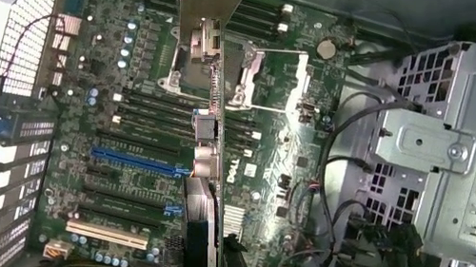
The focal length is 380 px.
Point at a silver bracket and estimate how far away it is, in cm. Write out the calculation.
Pixel: (415, 140)
Endpoints: (380, 132), (472, 156)
Size in the image = √((472 − 380)² + (156 − 132)²) = 95 px
Physical size ≈ 8.6 cm
Distance from the camera = focal length × physical size / size in the image = 380 × 8.6 / 95 = 34.4 cm
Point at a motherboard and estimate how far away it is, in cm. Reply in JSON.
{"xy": [110, 206], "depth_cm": 40.0}
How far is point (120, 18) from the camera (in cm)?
39.4
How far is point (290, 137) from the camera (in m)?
0.403
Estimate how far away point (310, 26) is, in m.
0.400
